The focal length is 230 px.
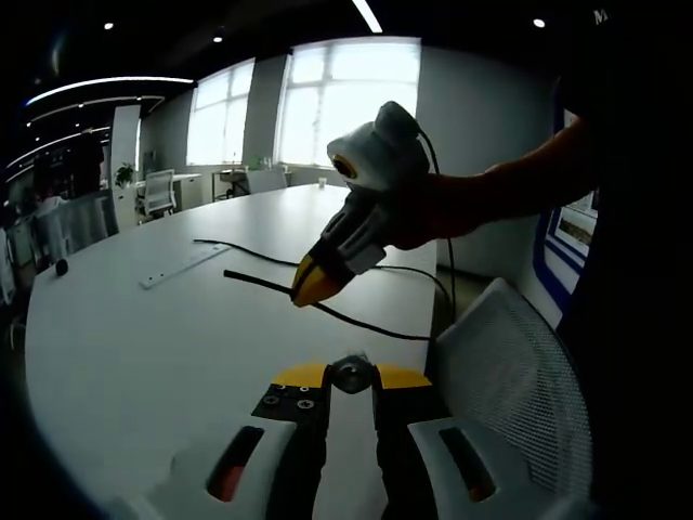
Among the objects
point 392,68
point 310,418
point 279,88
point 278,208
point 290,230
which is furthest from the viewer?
point 279,88

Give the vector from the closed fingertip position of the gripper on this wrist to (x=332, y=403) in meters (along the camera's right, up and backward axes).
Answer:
(-0.025, -0.118, -0.133)

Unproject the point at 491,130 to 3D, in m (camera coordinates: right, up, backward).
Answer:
(1.462, 1.372, -1.755)

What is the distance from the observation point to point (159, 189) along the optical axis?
2261mm

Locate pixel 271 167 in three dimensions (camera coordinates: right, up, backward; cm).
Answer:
(-110.7, 133.6, -288.4)

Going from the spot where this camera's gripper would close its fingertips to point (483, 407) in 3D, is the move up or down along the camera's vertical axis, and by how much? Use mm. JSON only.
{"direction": "down", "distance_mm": 111}

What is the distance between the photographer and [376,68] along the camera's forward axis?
6.640ft

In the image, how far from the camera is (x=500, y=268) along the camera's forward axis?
2.249m

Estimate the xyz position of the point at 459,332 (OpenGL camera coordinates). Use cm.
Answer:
(17.0, -10.8, -31.6)

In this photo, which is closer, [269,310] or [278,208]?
[269,310]

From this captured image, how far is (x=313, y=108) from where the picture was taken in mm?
2500

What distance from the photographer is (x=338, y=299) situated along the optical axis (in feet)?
1.506

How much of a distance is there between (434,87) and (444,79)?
161 millimetres

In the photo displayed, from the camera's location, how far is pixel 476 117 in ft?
5.782

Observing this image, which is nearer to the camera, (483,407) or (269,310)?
(483,407)

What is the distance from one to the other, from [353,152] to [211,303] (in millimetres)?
384

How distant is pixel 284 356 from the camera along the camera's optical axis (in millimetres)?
308

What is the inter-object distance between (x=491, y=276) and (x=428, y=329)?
245.4cm

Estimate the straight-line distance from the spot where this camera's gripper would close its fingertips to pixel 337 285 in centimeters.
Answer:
10.0

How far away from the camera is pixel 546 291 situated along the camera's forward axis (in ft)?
4.778

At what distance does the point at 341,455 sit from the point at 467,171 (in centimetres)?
249.8

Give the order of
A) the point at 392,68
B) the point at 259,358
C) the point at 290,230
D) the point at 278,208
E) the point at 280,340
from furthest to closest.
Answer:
1. the point at 392,68
2. the point at 278,208
3. the point at 290,230
4. the point at 280,340
5. the point at 259,358

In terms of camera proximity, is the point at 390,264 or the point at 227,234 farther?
the point at 227,234

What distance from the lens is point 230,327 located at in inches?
13.29

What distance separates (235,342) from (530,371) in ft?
1.311

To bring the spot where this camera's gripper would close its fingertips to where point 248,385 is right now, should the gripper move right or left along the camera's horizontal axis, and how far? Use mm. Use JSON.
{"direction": "left", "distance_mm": 138}

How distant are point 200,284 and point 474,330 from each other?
0.534 metres
